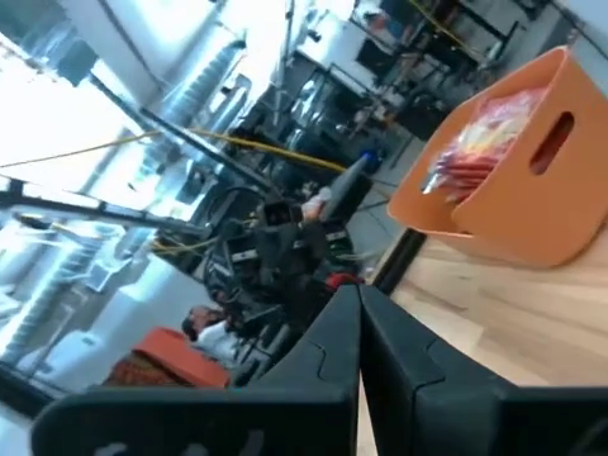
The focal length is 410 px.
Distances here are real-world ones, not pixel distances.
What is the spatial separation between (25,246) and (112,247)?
30.47 inches

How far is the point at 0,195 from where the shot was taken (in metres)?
2.259

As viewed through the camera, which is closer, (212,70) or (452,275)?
(452,275)

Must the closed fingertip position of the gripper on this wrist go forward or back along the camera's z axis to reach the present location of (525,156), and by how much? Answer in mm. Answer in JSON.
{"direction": "forward", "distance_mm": 225}

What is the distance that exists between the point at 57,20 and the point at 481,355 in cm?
343.9

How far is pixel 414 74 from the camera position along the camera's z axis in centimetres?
429.9

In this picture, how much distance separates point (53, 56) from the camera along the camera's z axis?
2942mm

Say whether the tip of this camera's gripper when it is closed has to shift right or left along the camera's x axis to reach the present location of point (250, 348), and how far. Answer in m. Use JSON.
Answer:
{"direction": "left", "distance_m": 0.165}

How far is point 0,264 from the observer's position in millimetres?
3827

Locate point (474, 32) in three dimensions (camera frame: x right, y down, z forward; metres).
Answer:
(1.712, -1.961, 4.026)

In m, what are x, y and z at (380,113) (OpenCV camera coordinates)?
(0.887, -1.317, 4.693)

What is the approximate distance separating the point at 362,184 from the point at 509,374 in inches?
33.52

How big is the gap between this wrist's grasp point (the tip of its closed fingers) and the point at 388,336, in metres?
0.033

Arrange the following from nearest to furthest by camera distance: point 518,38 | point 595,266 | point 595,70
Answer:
point 595,266 < point 595,70 < point 518,38

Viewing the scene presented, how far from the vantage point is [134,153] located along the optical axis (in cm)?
431.2

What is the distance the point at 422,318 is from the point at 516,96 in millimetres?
303

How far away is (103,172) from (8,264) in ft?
3.918

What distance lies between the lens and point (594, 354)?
28.4cm

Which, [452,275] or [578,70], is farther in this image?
[452,275]

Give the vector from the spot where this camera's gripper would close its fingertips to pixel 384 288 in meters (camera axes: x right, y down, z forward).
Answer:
(0.129, 0.089, 0.621)

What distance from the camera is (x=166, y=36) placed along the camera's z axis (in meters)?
4.102

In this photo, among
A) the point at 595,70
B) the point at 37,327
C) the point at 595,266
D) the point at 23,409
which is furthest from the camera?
the point at 37,327

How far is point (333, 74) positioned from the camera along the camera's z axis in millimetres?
4650

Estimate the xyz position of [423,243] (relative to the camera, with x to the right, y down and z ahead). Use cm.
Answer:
(21.6, 2.9, 73.1)

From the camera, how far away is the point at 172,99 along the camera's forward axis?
4.400m

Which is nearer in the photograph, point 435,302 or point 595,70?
point 435,302

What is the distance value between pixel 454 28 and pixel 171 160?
10.729 feet
